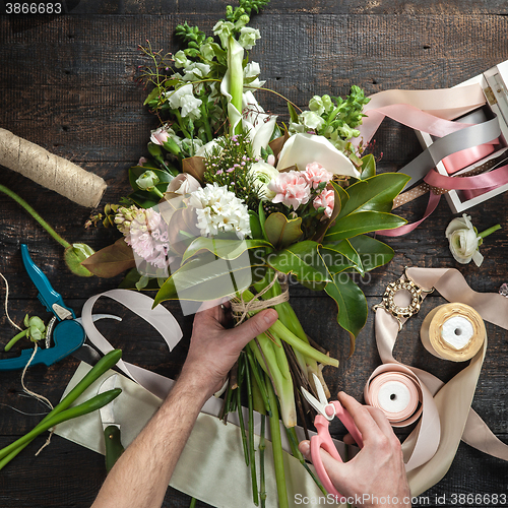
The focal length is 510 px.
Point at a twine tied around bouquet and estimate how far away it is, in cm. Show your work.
Location: (257, 303)
Opposite edges: (233, 315), (288, 283)
Size in pixels = sqrt((288 - 233)^2 + (315 - 283)^2) = 64 px
Real size ≈ 8.9 cm
Distance from the camera = focal length * real size / size in pixels = 510 * 8.9 / 64 = 70.9 cm
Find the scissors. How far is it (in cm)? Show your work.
Location: (325, 434)
Opposite edges: (314, 374), (332, 494)
Size in pixels = sqrt((332 - 314)^2 + (494 - 374)^2) = 121 px
Real size ≈ 17.4 cm
Distance from the camera = focal length * real size / size in pixels = 510 * 17.4 / 121 = 73.3 cm
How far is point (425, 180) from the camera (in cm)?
80.6
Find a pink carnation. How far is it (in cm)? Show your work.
Location: (291, 189)
Opposite edges: (269, 183), (310, 195)
Size in pixels = sqrt((310 - 269)^2 + (195 - 183)^2) = 43 px
Real size ≈ 5.0 cm
Distance from the camera = focal length * real size / size in pixels = 510 * 5.0 / 43 = 59.3 cm
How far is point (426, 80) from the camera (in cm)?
83.6
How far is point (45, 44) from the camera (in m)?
0.835
